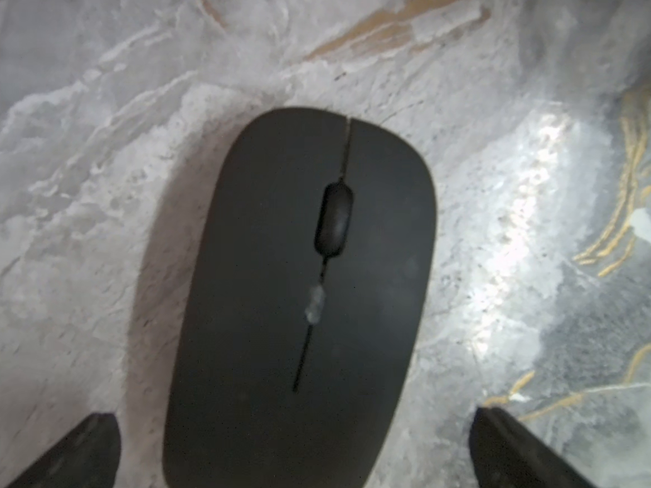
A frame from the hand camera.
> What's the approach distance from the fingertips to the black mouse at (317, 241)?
0.6 inches
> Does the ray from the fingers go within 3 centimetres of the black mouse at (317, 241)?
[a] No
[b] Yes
[a] No
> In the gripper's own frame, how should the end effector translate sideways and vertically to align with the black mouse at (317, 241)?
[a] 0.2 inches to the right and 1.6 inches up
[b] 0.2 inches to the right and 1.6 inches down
[a] 0.2 inches to the right and 1.6 inches up
